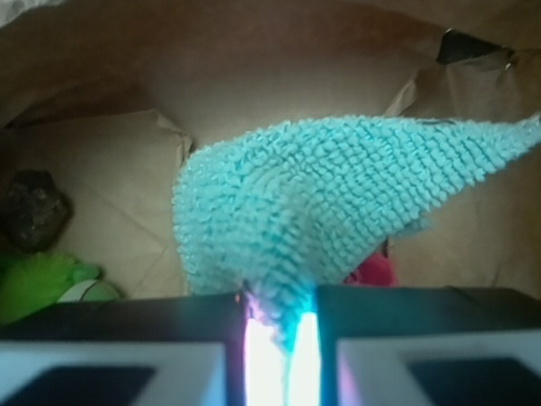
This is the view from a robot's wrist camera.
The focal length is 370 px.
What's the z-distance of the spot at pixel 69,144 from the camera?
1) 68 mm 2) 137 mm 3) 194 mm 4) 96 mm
3)
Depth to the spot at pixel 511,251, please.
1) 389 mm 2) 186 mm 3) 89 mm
2)
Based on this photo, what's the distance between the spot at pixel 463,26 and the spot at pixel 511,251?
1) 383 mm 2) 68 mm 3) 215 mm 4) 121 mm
4)
